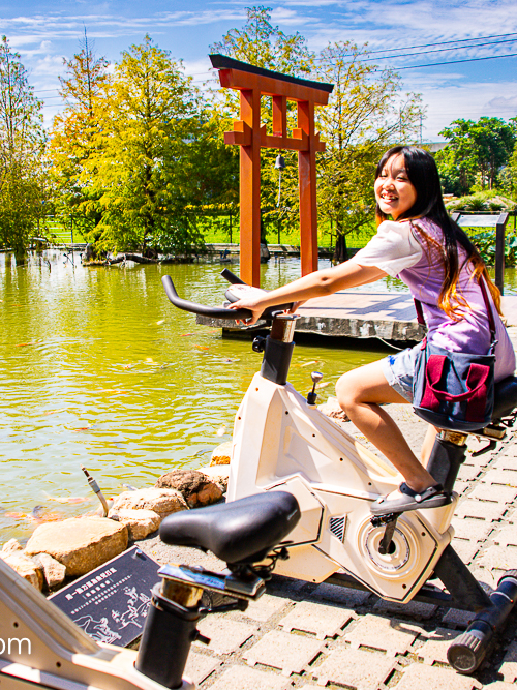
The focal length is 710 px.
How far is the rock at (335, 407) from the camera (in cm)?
514.8
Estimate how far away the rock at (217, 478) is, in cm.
402.1
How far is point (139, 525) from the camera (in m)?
3.387
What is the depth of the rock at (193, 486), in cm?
380.9
